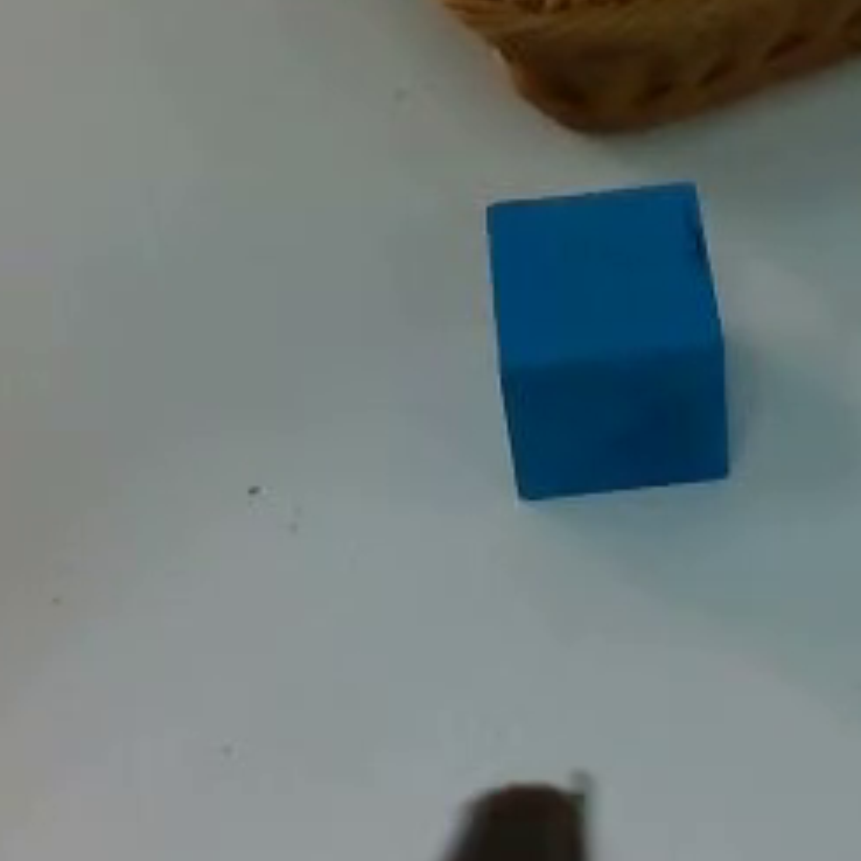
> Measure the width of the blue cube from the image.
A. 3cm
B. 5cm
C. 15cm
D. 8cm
B
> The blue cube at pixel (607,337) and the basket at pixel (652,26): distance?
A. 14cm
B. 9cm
B
